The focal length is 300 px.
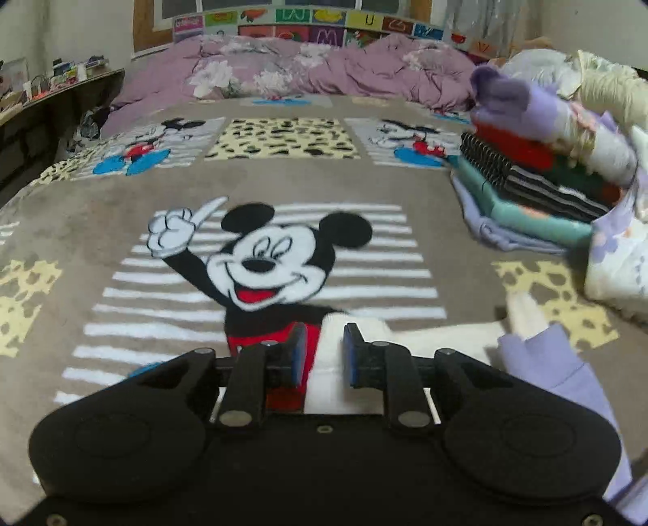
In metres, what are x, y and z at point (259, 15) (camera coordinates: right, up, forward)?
(-0.310, 1.145, 1.038)

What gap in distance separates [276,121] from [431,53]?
2.918 ft

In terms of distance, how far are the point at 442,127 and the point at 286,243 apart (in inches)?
26.57

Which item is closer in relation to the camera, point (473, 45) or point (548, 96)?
point (548, 96)

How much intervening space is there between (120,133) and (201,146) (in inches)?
15.29

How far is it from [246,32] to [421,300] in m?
1.471

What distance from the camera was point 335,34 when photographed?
1143 millimetres

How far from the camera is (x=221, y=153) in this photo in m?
0.481

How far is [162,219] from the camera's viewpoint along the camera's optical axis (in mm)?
310

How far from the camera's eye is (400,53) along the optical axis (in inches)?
42.65

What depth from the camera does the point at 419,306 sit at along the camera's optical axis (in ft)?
0.752

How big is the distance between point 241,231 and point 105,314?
0.159m

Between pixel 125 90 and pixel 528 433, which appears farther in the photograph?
pixel 125 90

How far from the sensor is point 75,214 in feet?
1.033

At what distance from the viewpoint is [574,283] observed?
26.3 cm

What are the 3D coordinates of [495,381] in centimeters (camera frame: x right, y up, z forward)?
(5.2, -3.7, 7.6)

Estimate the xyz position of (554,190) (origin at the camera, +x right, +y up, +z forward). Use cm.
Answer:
(25.4, 7.8, 25.9)

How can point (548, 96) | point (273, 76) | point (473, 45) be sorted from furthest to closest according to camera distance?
1. point (473, 45)
2. point (273, 76)
3. point (548, 96)

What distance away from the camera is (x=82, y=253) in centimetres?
25.2

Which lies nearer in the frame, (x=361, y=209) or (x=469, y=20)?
(x=361, y=209)

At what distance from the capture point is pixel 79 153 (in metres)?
0.571

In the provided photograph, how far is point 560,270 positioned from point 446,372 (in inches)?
12.40

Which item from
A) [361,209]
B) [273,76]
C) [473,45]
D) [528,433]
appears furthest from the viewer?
[473,45]
